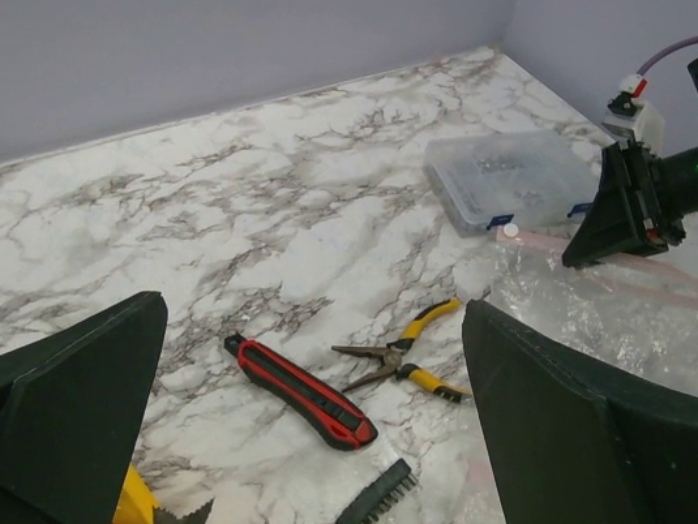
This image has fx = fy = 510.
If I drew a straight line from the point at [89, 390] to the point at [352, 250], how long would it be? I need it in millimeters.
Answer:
483 mm.
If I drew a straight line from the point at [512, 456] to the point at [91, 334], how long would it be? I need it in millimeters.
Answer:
93 mm.
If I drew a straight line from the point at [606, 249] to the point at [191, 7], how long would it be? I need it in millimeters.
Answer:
519 mm.
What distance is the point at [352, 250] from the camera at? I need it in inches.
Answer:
22.9 in.
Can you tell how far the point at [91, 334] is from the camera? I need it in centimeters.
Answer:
10.7 cm.
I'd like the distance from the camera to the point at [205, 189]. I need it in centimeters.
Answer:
60.0 cm.
